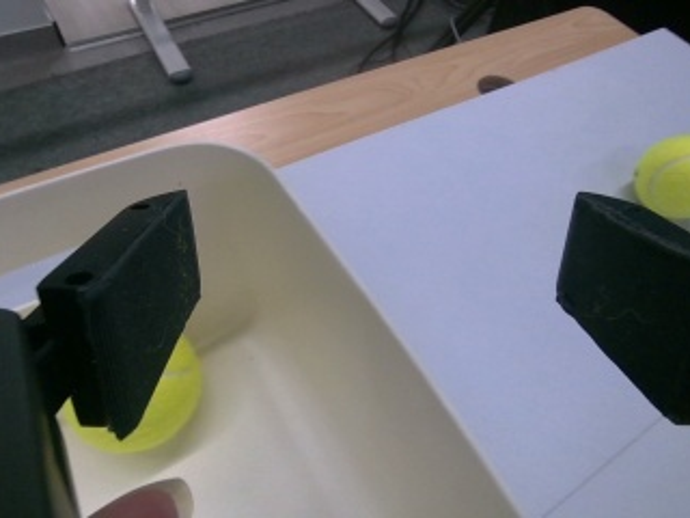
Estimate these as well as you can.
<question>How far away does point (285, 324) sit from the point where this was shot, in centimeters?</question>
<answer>About 26.8 cm from the camera.</answer>
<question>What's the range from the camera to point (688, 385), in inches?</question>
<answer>Around 2.8 in.</answer>
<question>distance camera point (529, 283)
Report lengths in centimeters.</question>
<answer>Roughly 33.9 cm.</answer>
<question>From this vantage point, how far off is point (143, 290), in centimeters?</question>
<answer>About 8.1 cm.</answer>
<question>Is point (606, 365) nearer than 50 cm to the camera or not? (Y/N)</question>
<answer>Y</answer>
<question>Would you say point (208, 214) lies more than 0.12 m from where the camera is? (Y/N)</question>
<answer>Y</answer>
